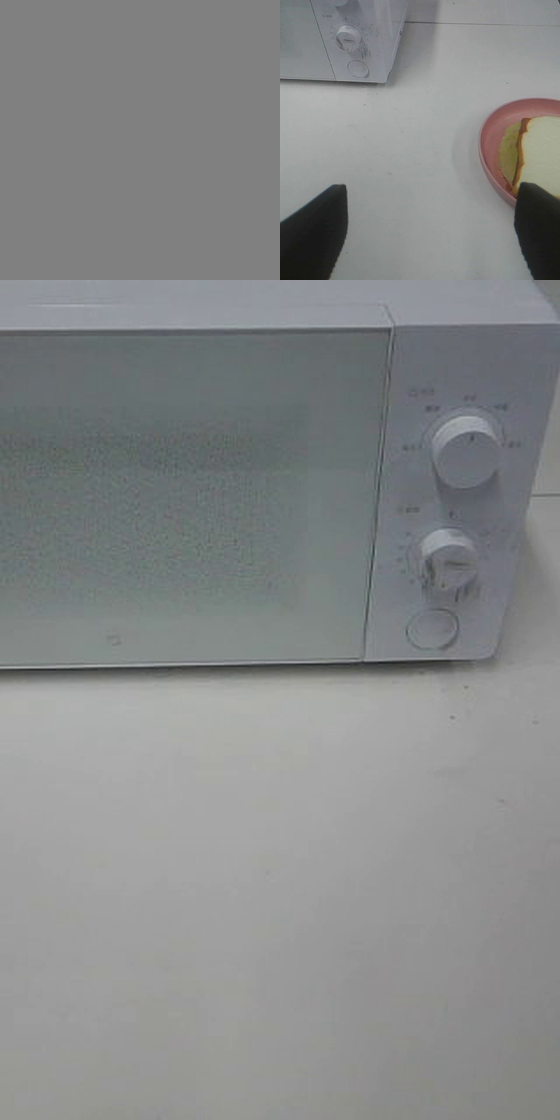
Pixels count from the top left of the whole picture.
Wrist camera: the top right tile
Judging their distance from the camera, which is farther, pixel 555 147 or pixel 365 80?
pixel 365 80

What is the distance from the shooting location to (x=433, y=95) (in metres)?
0.520

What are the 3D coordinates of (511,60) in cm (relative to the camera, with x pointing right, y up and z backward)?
(18.5, 16.2, -58.1)

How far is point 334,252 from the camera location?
108mm

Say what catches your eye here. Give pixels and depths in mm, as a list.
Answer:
- round pink plate [489,136]: 434 mm

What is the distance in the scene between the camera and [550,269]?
0.093m

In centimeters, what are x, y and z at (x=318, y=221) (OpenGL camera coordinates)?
(-3.1, -2.5, -9.3)

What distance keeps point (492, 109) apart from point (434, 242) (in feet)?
0.812

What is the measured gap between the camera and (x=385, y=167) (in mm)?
424

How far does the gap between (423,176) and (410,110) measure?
135 millimetres

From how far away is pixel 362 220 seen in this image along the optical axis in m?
0.376

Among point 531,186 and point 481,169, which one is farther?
point 481,169

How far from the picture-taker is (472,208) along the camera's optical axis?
375 mm

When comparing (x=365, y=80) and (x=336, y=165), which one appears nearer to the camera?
(x=336, y=165)

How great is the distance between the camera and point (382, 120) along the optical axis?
1.593 ft

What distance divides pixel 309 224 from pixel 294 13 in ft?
1.441

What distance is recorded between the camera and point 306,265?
0.086 meters

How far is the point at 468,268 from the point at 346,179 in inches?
7.82
